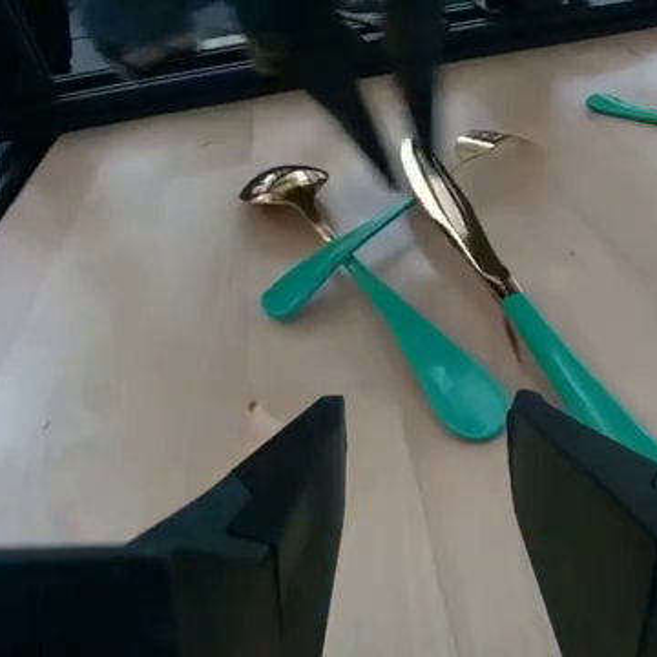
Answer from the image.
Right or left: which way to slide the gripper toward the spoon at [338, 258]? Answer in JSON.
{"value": "left"}
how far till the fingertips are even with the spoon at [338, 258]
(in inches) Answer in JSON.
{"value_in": 5.5}
